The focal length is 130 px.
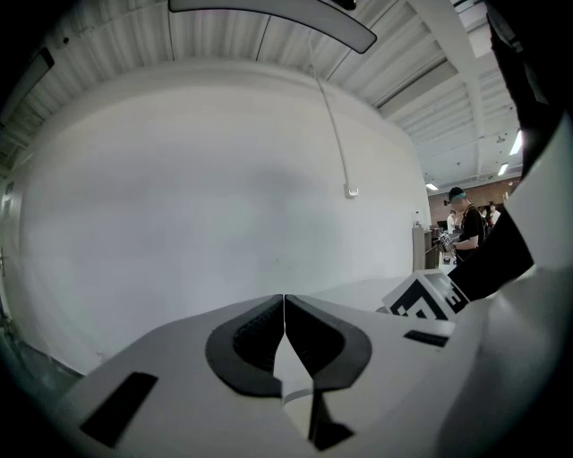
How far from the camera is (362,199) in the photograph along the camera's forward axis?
774 mm

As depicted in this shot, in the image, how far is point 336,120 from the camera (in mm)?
777

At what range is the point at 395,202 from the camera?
3.065ft

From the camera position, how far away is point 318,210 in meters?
0.649

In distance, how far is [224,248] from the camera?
1.623ft

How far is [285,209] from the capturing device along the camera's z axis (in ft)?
1.942

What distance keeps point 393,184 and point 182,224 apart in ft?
4.787

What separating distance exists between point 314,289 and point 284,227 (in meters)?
0.333

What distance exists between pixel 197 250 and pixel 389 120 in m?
2.225

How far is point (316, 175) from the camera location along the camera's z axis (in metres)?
0.665

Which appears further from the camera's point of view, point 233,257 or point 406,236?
point 406,236

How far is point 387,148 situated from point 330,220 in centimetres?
109.1

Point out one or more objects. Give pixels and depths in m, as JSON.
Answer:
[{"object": "white wall", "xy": [179, 197], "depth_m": 0.446}]

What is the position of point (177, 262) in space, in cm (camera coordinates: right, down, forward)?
(-41.5, 13.0, 42.9)

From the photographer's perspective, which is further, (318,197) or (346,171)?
(346,171)

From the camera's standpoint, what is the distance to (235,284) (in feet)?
1.632

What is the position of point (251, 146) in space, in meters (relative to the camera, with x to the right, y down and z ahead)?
(-0.162, -0.382, 0.558)

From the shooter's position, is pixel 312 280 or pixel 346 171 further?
pixel 346 171
